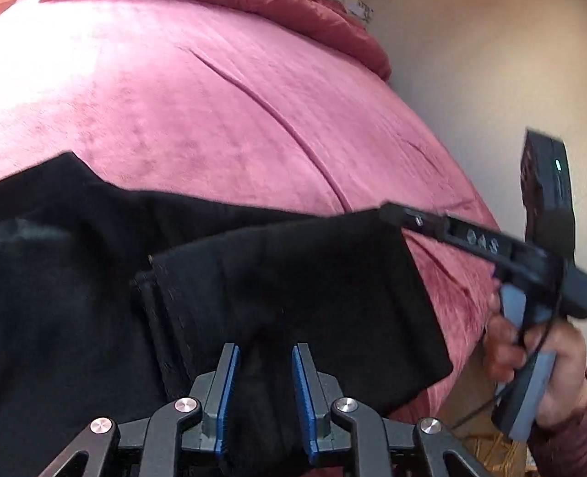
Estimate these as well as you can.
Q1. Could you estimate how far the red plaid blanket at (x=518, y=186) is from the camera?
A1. I don't see any red plaid blanket in this image.

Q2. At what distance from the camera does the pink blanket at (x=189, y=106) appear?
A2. I'd say 28.1 centimeters.

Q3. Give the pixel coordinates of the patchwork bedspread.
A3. This image doesn't seem to have a patchwork bedspread in it.

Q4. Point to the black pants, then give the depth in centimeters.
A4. (x=97, y=285), 13.6 centimeters

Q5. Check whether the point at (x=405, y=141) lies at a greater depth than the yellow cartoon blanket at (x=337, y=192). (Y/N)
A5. I'd need a view that shows the yellow cartoon blanket, and this one doesn't.

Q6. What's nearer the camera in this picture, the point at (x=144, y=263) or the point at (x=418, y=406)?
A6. It's the point at (x=144, y=263).

